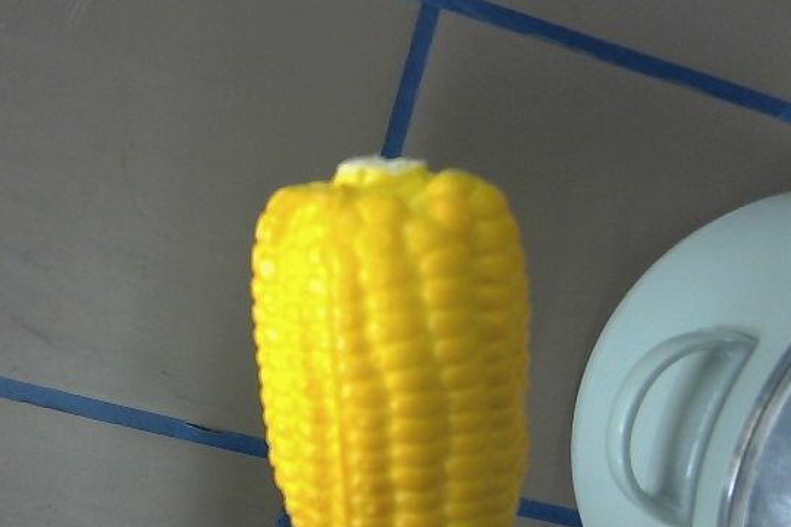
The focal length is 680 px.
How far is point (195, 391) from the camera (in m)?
0.34
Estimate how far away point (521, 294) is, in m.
0.12
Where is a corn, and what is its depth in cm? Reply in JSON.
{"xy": [389, 288], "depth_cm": 10.9}
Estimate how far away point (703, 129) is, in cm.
34.7
